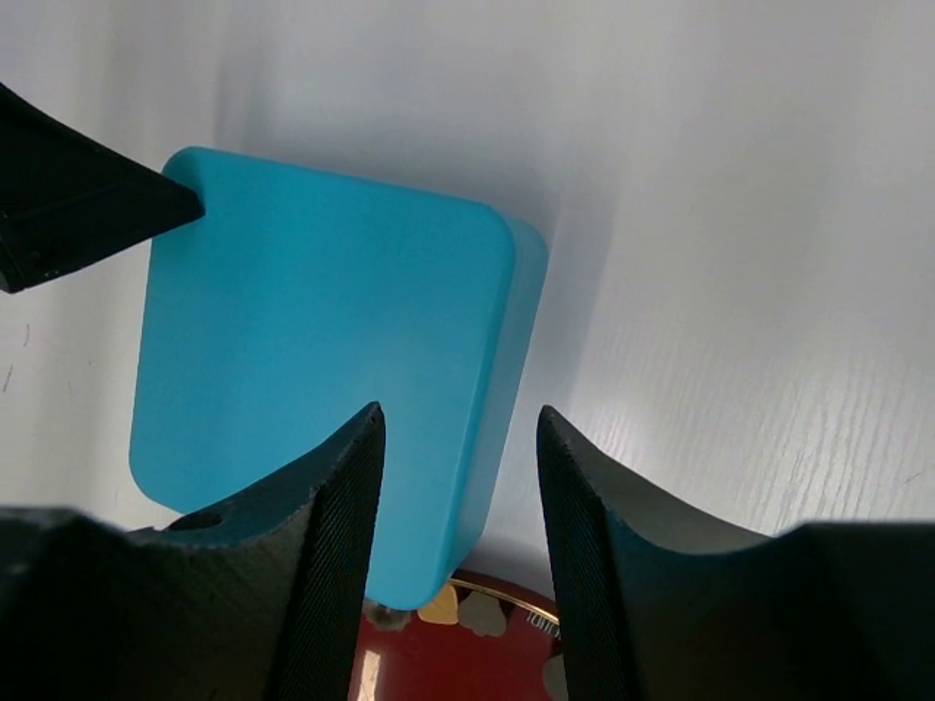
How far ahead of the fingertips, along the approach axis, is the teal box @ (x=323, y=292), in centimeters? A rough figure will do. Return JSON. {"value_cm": 10}
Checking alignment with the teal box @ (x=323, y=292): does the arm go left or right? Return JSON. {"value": "left"}
